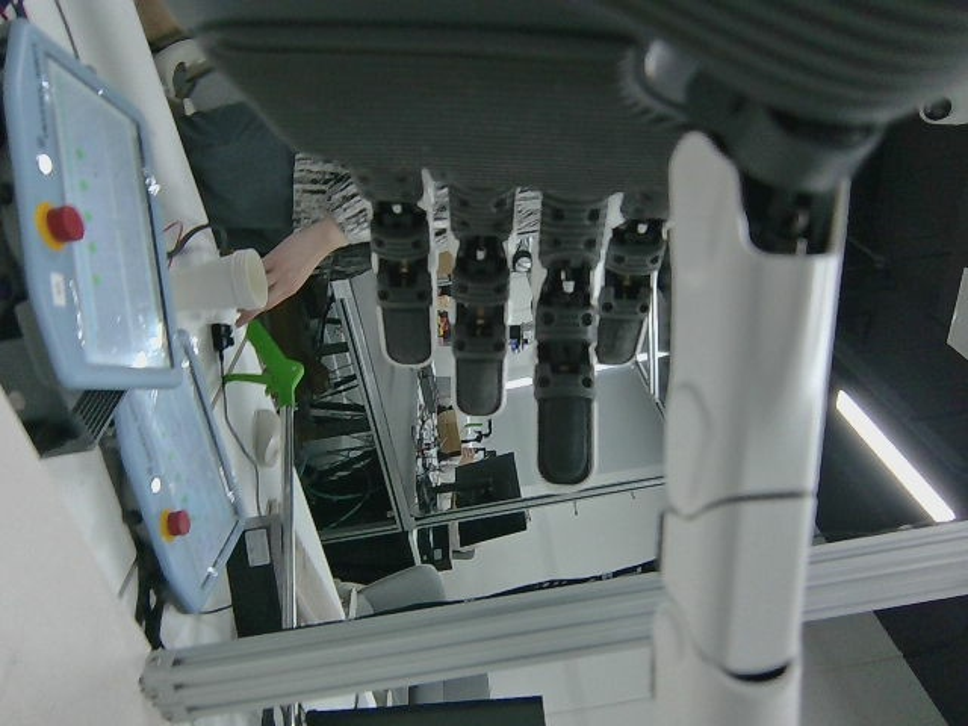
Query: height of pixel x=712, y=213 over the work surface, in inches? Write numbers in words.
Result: fourteen inches
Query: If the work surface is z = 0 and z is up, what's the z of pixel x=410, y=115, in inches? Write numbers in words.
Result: thirteen inches
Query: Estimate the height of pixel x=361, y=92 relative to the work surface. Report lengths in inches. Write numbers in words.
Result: thirteen inches
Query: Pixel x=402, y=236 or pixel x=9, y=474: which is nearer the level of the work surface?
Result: pixel x=9, y=474
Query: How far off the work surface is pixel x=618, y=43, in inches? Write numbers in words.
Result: fourteen inches
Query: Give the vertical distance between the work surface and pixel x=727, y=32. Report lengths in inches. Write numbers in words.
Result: fourteen inches
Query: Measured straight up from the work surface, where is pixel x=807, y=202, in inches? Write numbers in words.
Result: fourteen inches
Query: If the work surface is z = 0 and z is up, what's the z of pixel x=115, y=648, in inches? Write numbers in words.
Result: zero inches
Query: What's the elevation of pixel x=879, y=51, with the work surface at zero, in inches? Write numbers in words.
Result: fifteen inches
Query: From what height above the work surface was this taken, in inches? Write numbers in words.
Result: thirteen inches
